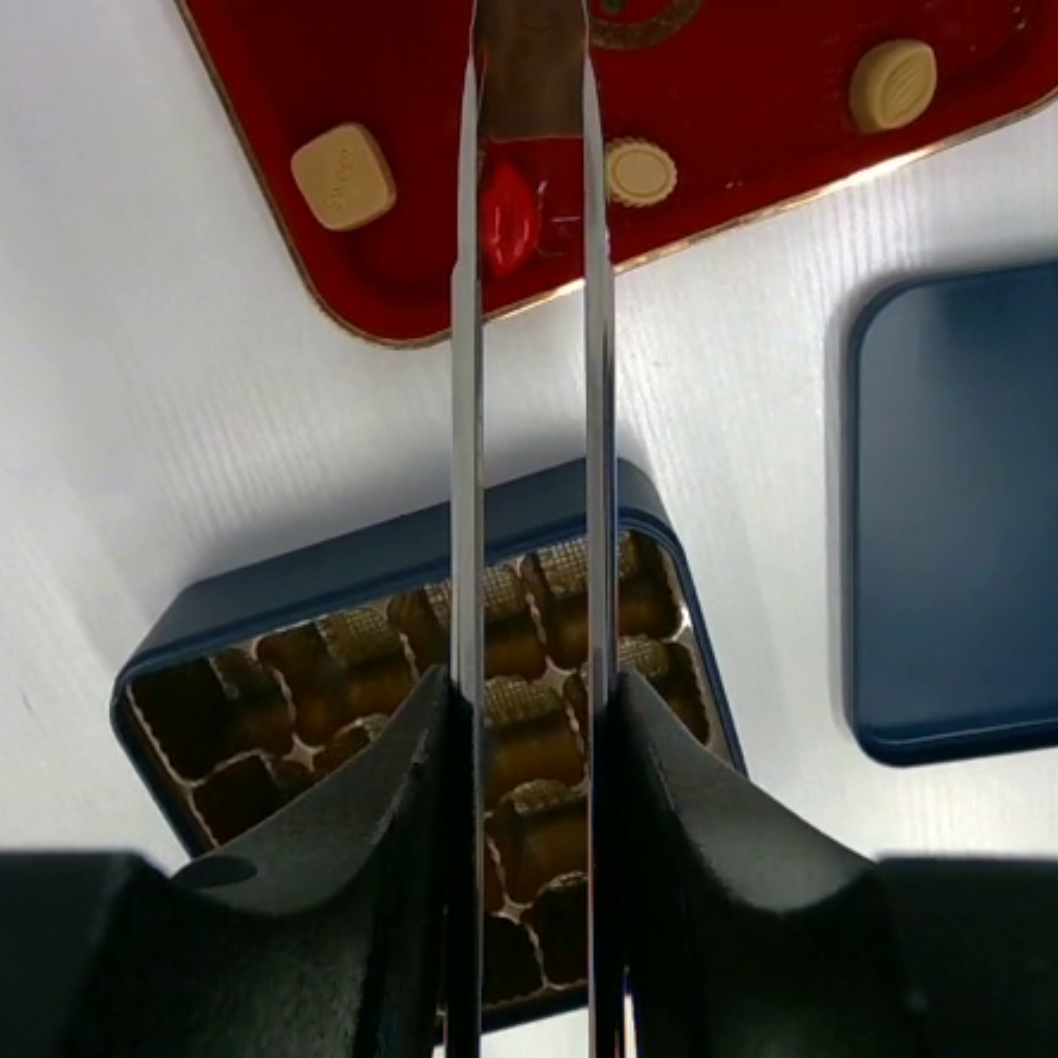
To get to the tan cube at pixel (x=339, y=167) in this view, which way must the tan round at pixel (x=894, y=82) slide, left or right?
Left
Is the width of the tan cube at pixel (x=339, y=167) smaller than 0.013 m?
No
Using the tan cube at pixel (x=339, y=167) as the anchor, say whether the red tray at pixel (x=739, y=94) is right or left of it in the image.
Right
